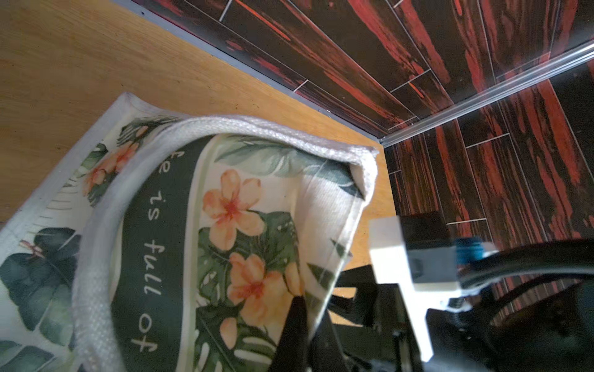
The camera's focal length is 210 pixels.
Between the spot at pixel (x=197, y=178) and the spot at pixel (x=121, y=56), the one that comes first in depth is the spot at pixel (x=197, y=178).
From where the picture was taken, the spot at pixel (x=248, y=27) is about 394 millimetres away.
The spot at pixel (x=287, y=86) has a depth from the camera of 552 millimetres.
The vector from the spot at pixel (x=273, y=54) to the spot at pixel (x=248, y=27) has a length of 72 millimetres.
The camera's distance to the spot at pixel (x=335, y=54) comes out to 471 millimetres.
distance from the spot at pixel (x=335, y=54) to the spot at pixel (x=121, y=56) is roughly 393 millimetres
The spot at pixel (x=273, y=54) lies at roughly 454 millimetres from the camera.
